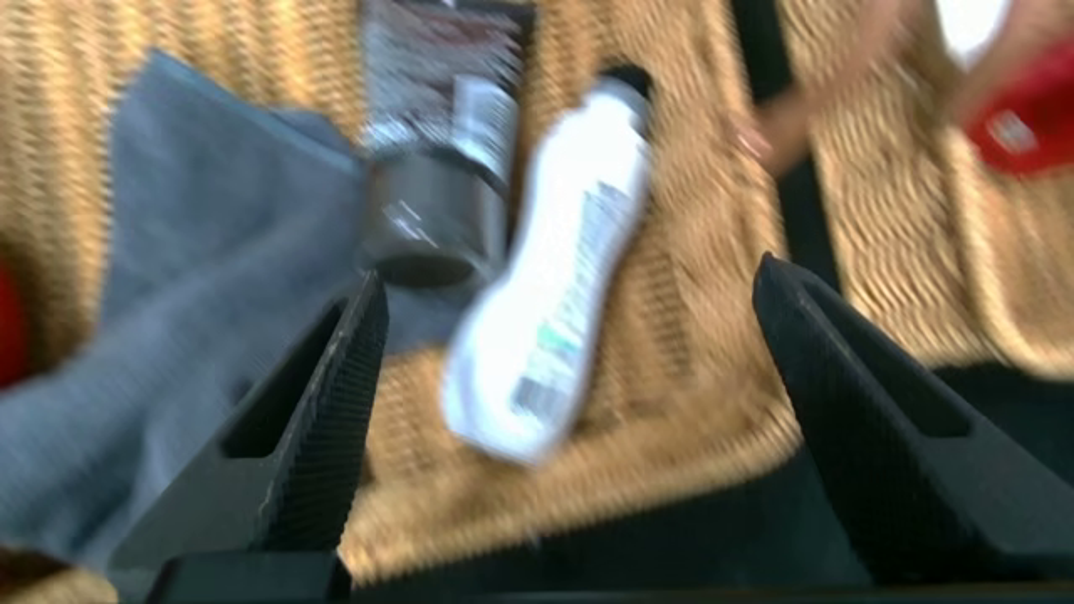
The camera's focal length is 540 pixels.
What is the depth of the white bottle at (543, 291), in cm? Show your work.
Physical size ≈ 14.7 cm
Edges: (492, 453), (615, 68)
Apparent size = √((615 - 492)² + (453 - 68)²) = 404 px
Depth = focal length · physical size / apparent size = 540 · 14.7 / 404 = 19.6 cm
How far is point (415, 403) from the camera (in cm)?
20.3
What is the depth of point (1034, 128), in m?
0.226
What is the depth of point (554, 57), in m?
0.228
